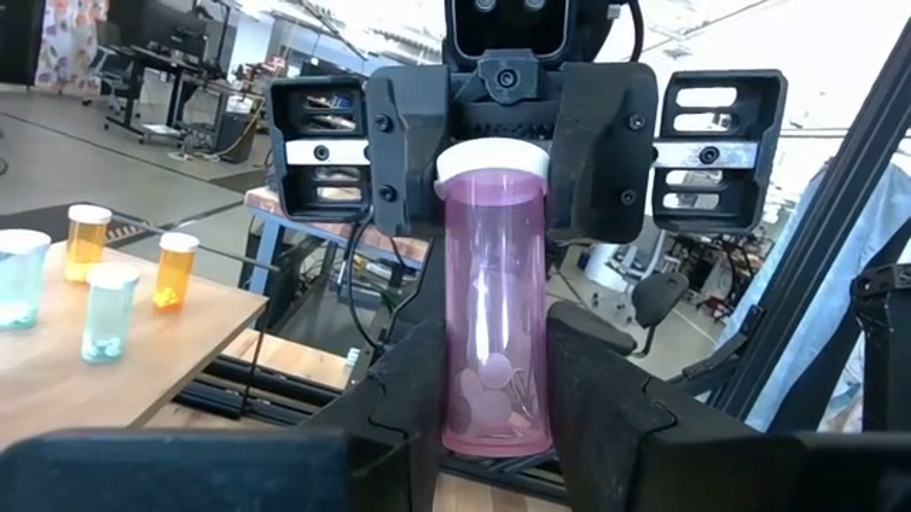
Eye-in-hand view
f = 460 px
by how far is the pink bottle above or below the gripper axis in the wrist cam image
up: 14 millimetres
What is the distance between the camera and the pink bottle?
98 millimetres
